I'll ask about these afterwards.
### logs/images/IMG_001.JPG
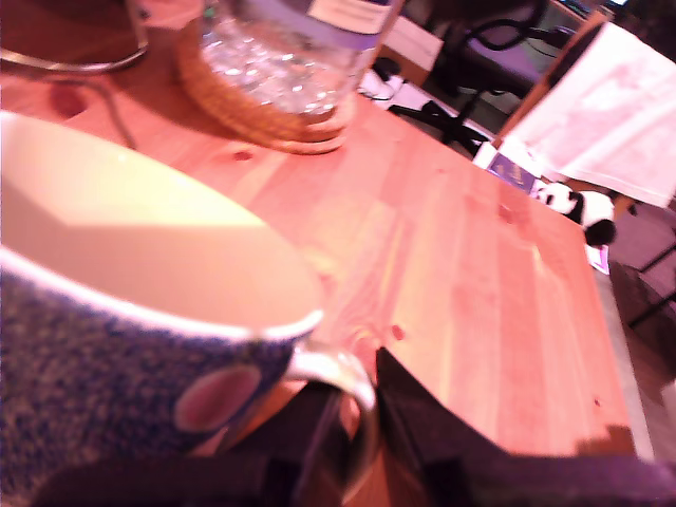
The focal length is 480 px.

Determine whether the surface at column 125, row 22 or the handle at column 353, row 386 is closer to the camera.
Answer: the handle at column 353, row 386
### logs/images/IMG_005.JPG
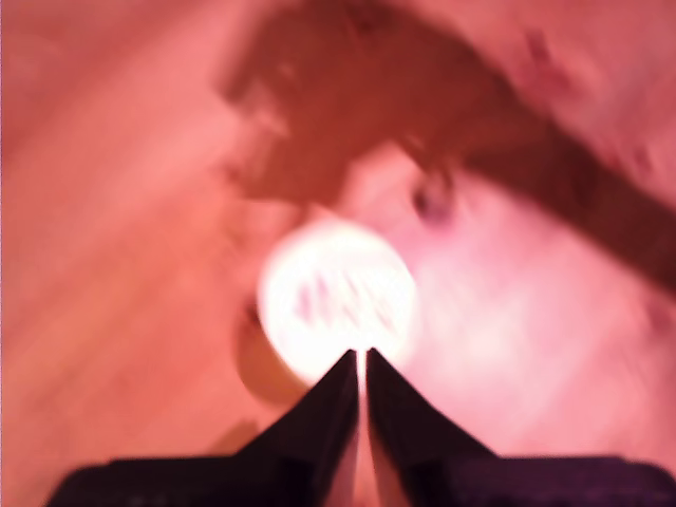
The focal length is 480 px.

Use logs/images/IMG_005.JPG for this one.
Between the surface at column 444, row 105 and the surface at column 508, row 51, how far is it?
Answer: ~66 millimetres
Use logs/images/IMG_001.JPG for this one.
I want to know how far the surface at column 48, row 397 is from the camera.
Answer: ~67 millimetres
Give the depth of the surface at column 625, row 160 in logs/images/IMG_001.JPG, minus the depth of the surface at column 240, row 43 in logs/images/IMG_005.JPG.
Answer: 729 millimetres
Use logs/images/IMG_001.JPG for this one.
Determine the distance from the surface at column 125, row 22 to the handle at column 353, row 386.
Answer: ~496 millimetres
